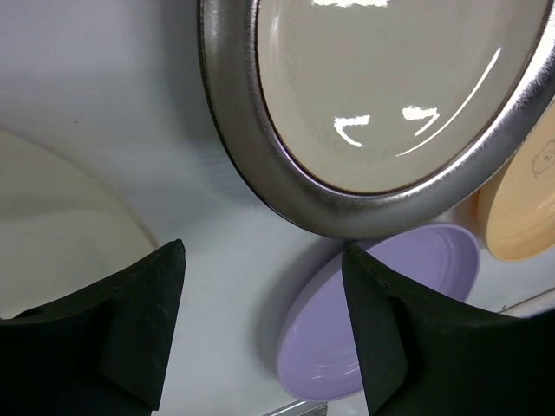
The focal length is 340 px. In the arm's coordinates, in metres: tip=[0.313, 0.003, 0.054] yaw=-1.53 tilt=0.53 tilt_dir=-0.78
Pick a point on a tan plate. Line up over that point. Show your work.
Tan plate: pixel (515, 211)
Where the gripper would land: (234, 202)
Offset right in the picture ≈ 0.268 m
Offset up in the picture ≈ -0.071 m
Picture right, in the arm's axes = (cos(yaw), sin(yaw)) = (cos(-1.53), sin(-1.53)) = (0.041, -0.999)
Picture up, in the arm's axes = (-sin(yaw), cos(yaw)) = (0.999, 0.041)
Move = offset right * picture right + offset up * picture up = 0.268 * (0.041, -0.999) + (-0.071) * (0.999, 0.041) = (-0.060, -0.271) m
New position = tip + move = (0.313, 0.003) + (-0.060, -0.271) = (0.253, -0.268) m
Length of the move = sqrt((-0.060)^2 + (-0.271)^2) = 0.278 m
Lined up before moving (within 0.02 m)? 0.278 >= 0.02, so no
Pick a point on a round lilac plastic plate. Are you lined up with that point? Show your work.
Round lilac plastic plate: pixel (436, 255)
Where the gripper would land: (234, 202)
Offset right in the picture ≈ 0.173 m
Offset up in the picture ≈ -0.089 m
Picture right, in the arm's axes = (cos(yaw), sin(yaw)) = (cos(-1.53), sin(-1.53)) = (0.041, -0.999)
Picture up, in the arm's axes = (-sin(yaw), cos(yaw)) = (0.999, 0.041)
Move = offset right * picture right + offset up * picture up = 0.173 * (0.041, -0.999) + (-0.089) * (0.999, 0.041) = (-0.082, -0.176) m
New position = tip + move = (0.313, 0.003) + (-0.082, -0.176) = (0.231, -0.173) m
Length of the move = sqrt((-0.082)^2 + (-0.176)^2) = 0.194 m
Lined up (within 0.02 m)? 0.194 >= 0.02, so no
